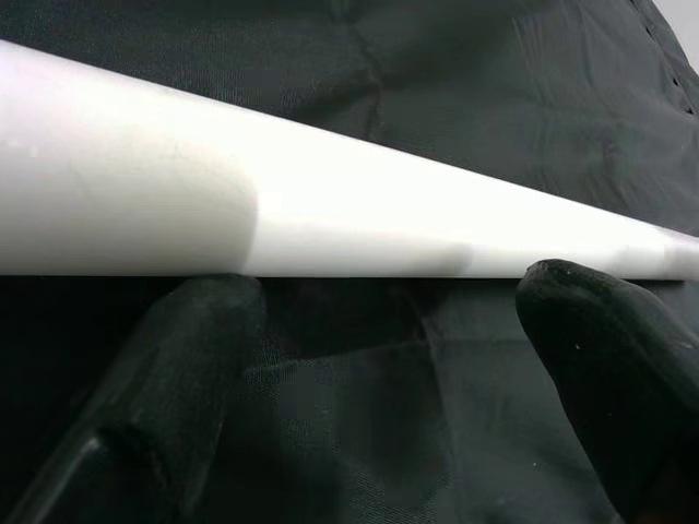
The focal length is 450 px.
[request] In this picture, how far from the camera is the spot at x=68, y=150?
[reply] 6.7 centimeters
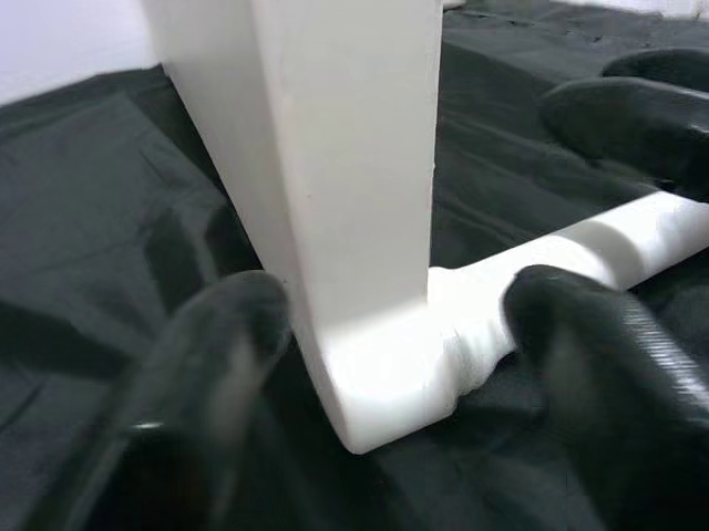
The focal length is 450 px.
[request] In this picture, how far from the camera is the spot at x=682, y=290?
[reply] 18.4 centimeters
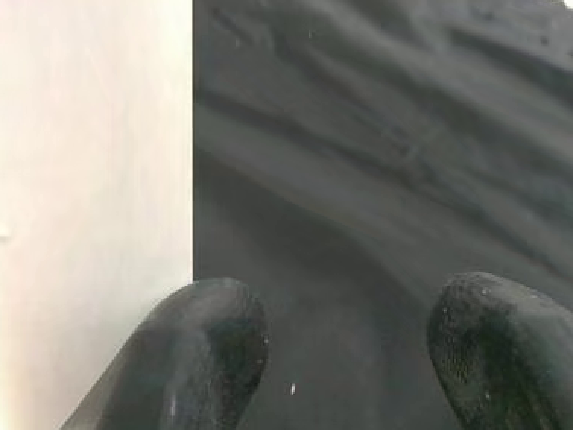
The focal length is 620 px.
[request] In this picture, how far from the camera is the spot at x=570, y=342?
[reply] 6.7 centimeters
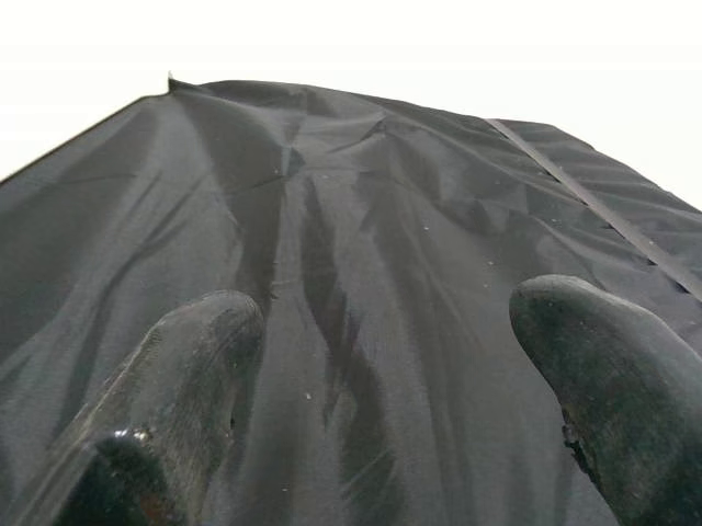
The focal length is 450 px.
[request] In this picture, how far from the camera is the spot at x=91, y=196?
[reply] 26.7 centimeters
